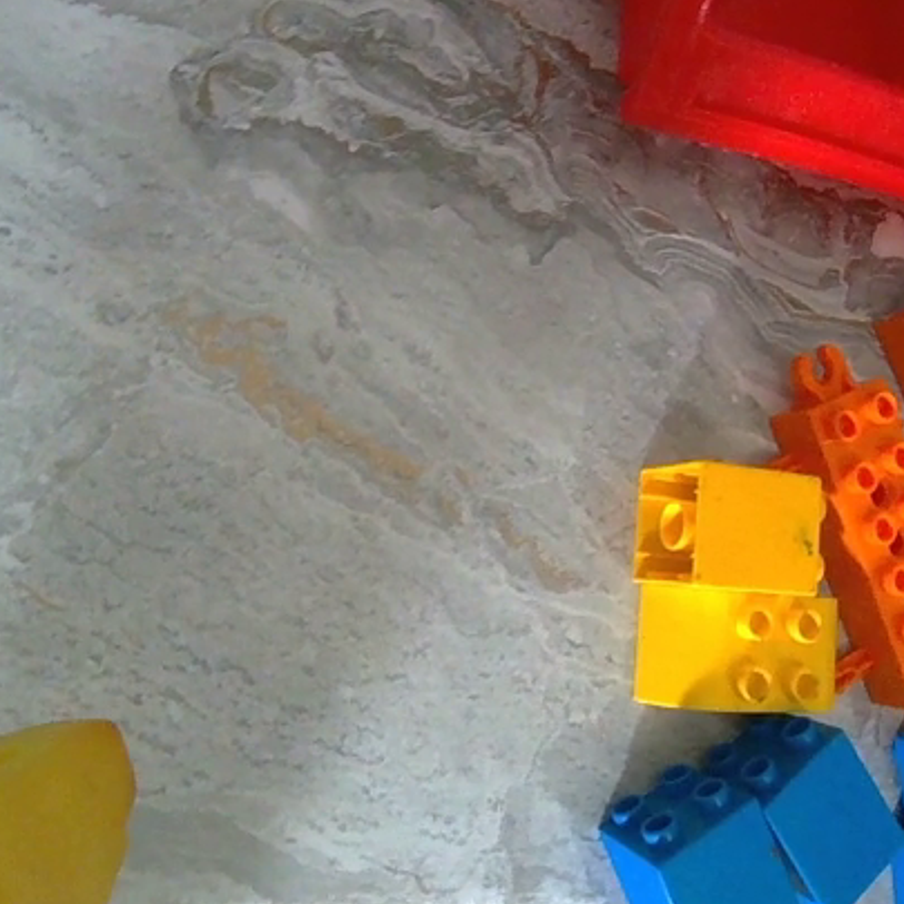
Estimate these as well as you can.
### If you kept only the pixel columns with index below width / 2, would the blue brick @ 690,851 still be visible?
no

### Which half of the photo, left or right, would you crop off to get rid of the yellow brick @ 722,525?
right

